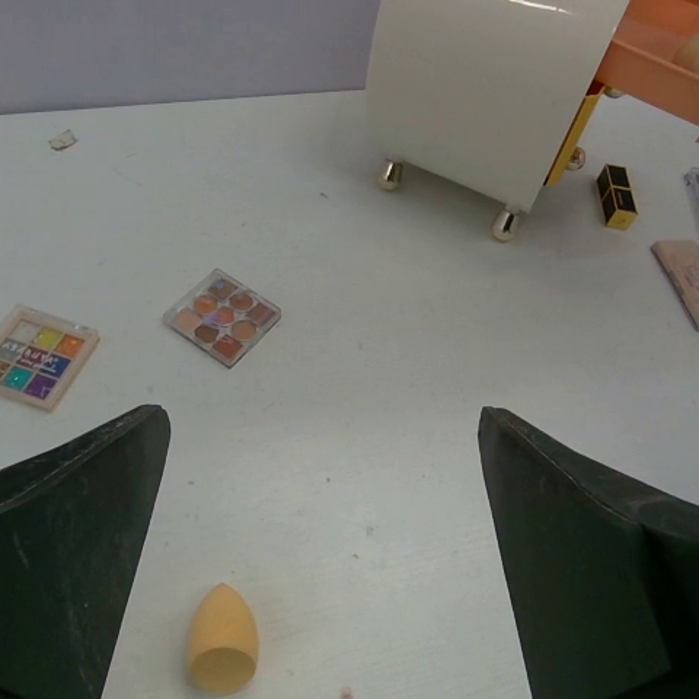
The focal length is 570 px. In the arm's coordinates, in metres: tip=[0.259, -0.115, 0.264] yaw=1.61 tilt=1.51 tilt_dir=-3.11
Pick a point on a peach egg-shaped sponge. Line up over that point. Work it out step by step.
Peach egg-shaped sponge: at (224, 634)
Where the gripper would land: (281, 617)
Error right in the image ≈ -0.032 m
Error up in the image ≈ -0.017 m
Image right, in the arm's axes = (cos(yaw), sin(yaw)) = (cos(1.61), sin(1.61)) = (-0.039, 0.999)
Image up, in the arm's axes = (-sin(yaw), cos(yaw)) = (-0.999, -0.039)
Move = error right × image right + error up × image up = -0.032 × (-0.039, 0.999) + (-0.017) × (-0.999, -0.039) = (0.018, -0.031) m
Goal = tip + move = (0.259, -0.115) + (0.018, -0.031) = (0.277, -0.146) m
Distance to move = √(0.018² + (-0.031)²) = 0.036 m
Lined up before moving (within 0.02 m)? 0.036 ≥ 0.02, so no
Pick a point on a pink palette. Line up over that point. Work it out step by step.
Pink palette: at (224, 319)
Where the gripper would land: (281, 617)
Error right in the image ≈ -0.060 m
Error up in the image ≈ 0.220 m
Image right, in the arm's axes = (cos(yaw), sin(yaw)) = (cos(1.61), sin(1.61)) = (-0.039, 0.999)
Image up, in the arm's axes = (-sin(yaw), cos(yaw)) = (-0.999, -0.039)
Move = error right × image right + error up × image up = -0.060 × (-0.039, 0.999) + 0.220 × (-0.999, -0.039) = (-0.217, -0.069) m
Goal = tip + move = (0.259, -0.115) + (-0.217, -0.069) = (0.042, -0.184) m
Distance to move = √((-0.217)² + (-0.069)²) = 0.228 m
Lined up before moving (within 0.02 m)? 0.228 ≥ 0.02, so no
